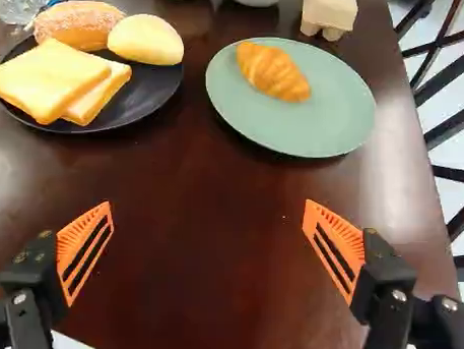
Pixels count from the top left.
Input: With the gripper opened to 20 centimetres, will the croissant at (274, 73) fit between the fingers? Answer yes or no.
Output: Yes.
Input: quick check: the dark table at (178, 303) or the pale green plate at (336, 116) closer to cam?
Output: The dark table.
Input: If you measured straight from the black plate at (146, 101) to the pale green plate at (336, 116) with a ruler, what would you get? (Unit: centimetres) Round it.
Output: 28 centimetres.
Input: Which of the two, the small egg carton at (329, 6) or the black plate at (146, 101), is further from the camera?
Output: The small egg carton.
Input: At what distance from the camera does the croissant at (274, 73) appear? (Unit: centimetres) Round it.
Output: 35 centimetres.
